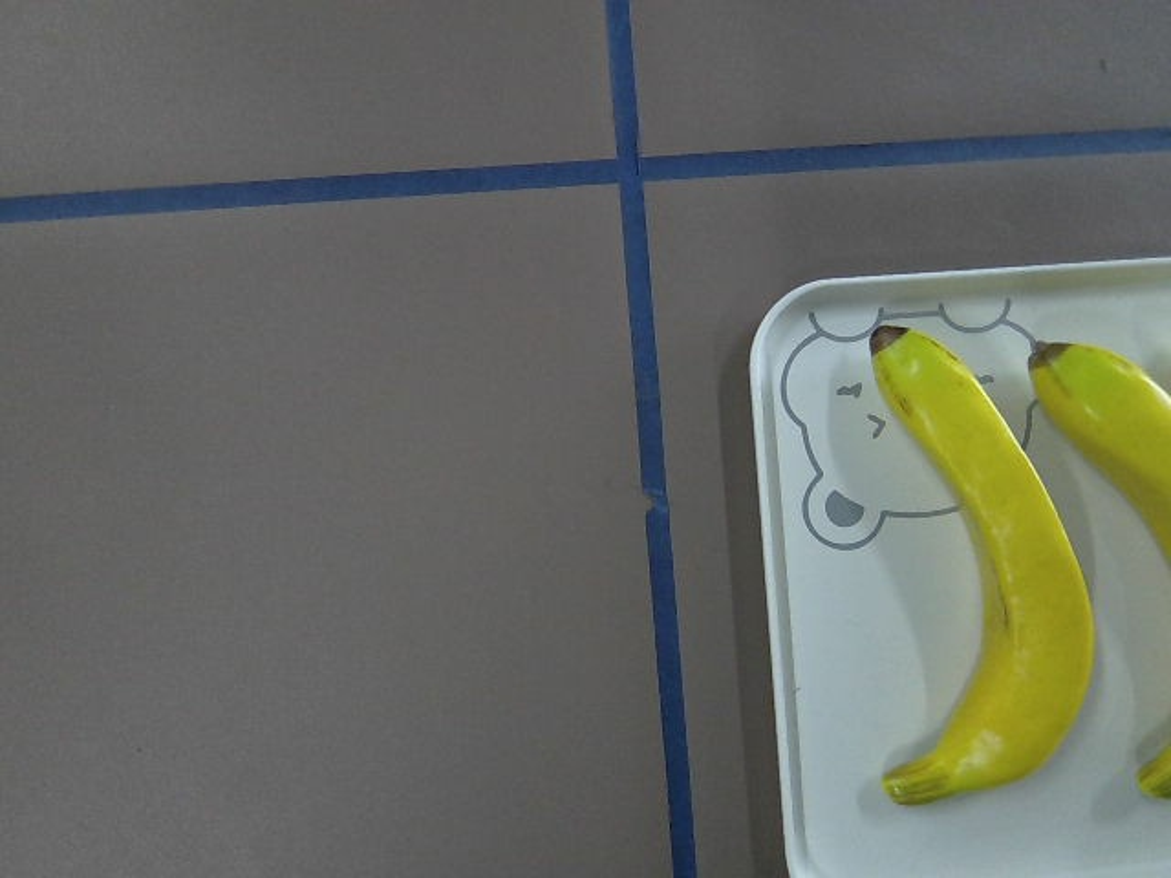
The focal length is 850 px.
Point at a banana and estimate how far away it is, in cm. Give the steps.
Position in the image: (1014, 714)
Edge pixels: (978, 382), (990, 788)
Size in the image = sqrt((990 - 978)^2 + (788 - 382)^2) = 406 px
True size ≈ 16.3 cm
Depth = focal length * true size / size in the image = 850 * 16.3 / 406 = 34.1 cm
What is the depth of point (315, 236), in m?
0.340
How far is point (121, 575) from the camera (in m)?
0.337
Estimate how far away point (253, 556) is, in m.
0.340
